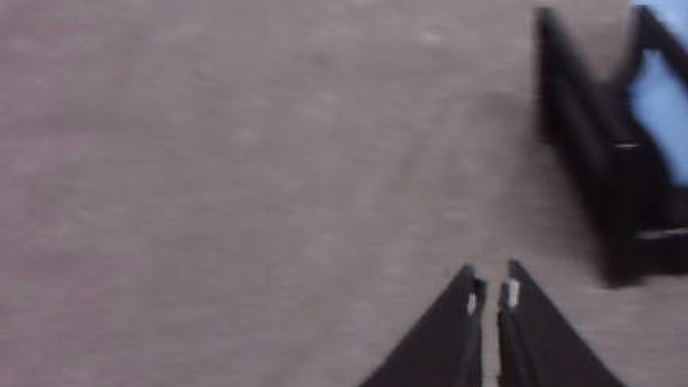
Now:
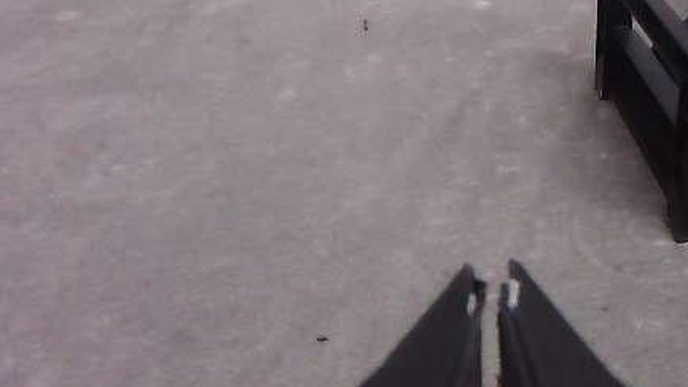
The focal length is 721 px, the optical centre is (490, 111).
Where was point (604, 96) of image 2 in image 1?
[545, 140]
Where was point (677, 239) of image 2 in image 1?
[610, 287]
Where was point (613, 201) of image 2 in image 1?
[553, 248]
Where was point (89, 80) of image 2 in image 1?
[49, 118]
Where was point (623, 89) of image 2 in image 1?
[562, 136]
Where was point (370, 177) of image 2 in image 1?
[330, 225]
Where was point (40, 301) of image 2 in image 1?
[21, 356]
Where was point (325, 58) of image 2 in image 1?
[282, 96]
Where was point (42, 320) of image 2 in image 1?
[24, 376]
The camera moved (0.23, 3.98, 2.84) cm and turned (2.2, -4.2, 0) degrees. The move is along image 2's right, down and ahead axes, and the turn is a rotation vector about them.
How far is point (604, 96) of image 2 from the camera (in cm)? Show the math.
In image 1: (545, 140)
Lens distortion: small
With the camera's turn undone = (545, 140) rotated by (-2.2, 4.2, 0) degrees = (599, 168)
Parallax in y = 168 − 96 = 72 px
Pixels from centre = 168 − 111 = 57 px
Depth = (focal length × move down − pixels from centre × move ahead) / parallax = (721 × 3.98 − 57 × 2.84) / 72 = (2869.58 − 161.88) / 72 = 2707.7 / 72 = 37.6 cm
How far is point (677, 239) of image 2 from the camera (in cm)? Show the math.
In image 1: (610, 287)
Lens distortion: small
With the camera's turn undone = (610, 287) rotated by (-2.2, 4.2, 0) degrees = (667, 320)
Parallax in y = 320 − 239 = 81 px
Pixels from centre = 320 − 111 = 209 px
Depth = (focal length × move down − pixels from centre × move ahead) / parallax = (721 × 3.98 − 209 × 2.84) / 81 = (2869.58 − 593.56) / 81 = 2276.02 / 81 = 28.1 cm
